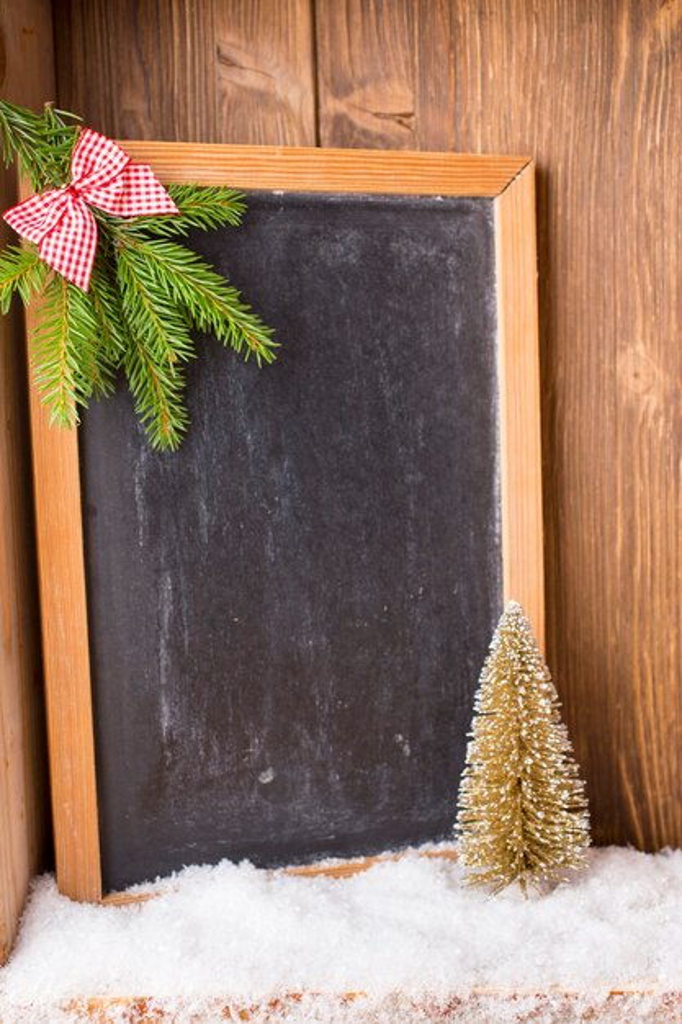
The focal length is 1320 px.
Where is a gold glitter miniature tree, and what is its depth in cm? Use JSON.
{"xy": [519, 772], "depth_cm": 47.5}
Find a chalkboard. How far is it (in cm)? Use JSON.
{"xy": [305, 547], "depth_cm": 50.0}
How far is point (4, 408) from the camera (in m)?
0.464
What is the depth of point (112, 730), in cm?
48.9
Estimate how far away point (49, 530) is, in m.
0.476
